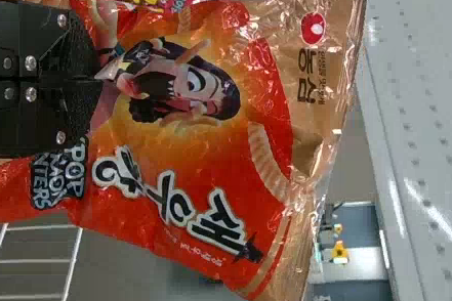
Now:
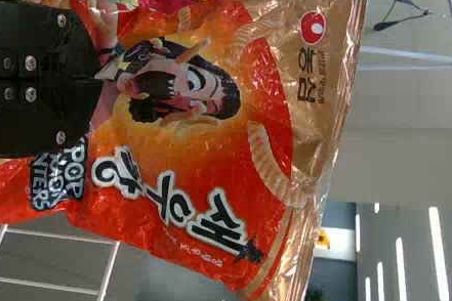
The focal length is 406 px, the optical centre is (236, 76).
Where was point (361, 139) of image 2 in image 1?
[344, 138]
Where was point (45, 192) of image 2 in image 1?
moved
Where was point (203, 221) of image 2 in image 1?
moved
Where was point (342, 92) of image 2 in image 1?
moved
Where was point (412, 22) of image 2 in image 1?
hidden
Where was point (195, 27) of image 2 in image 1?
moved
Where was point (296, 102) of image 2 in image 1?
moved
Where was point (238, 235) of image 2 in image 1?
moved
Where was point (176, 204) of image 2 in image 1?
moved
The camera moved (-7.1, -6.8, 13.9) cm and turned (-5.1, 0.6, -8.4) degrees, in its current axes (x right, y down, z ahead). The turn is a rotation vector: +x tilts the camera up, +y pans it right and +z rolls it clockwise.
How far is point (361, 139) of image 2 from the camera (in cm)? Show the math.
In image 1: (344, 138)
Lens distortion: small
Corrected for the turn = (344, 138) rotated by (5.1, -0.6, 8.4) degrees = (331, 116)
Shift in x = 331 − 361 = -30 px
Pixels from centre = 331 − 236 = 95 px
Depth = (focal length × move right − pixels from centre × move ahead) ÷ shift = (406 × (-7.1) − 95 × 13.9) ÷ (-30) = (-2882.6 − 1320.5) ÷ (-30) = -4203.1 ÷ (-30) = 140.1 cm
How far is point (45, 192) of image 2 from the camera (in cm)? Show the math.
In image 1: it moved, so can't triangulate
Depth by eye ≈ 19.4 cm
